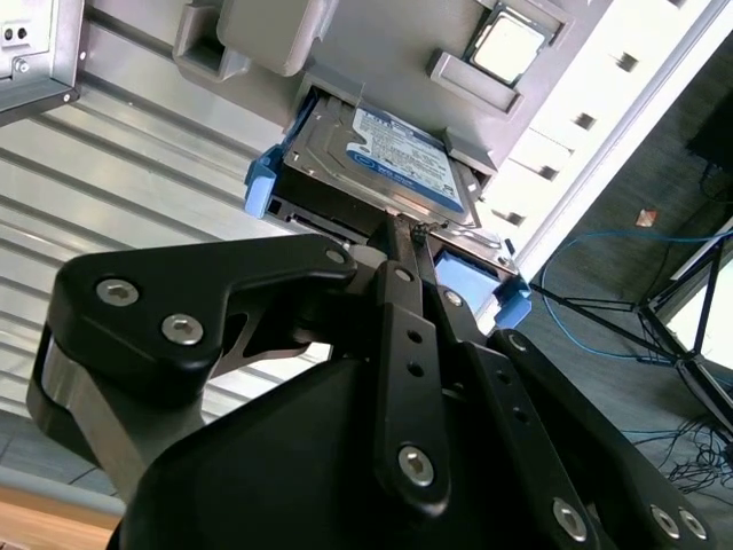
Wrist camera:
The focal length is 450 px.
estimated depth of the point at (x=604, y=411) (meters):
1.530
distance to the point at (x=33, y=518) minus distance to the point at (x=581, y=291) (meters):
-0.534
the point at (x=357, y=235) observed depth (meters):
0.173
